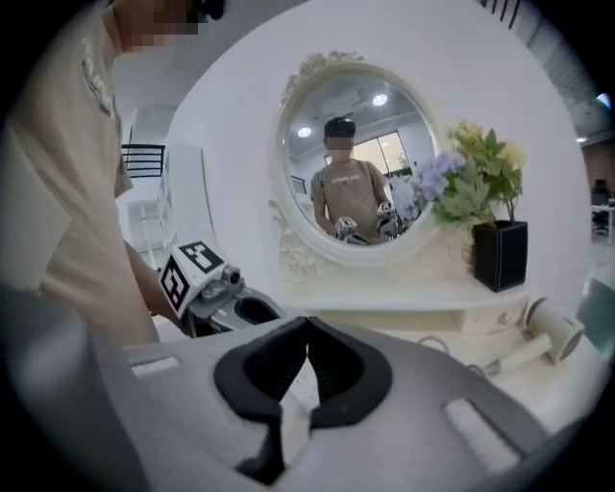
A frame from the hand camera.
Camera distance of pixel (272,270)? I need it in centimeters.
approximately 64.4 cm
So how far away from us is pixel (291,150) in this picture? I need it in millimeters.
approximately 460 mm
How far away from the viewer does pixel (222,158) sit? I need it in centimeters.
approximately 72.8 cm
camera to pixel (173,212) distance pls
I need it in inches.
approximately 28.9 in
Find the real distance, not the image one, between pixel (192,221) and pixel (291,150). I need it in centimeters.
approximately 83.8 cm
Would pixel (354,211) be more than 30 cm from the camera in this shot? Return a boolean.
true
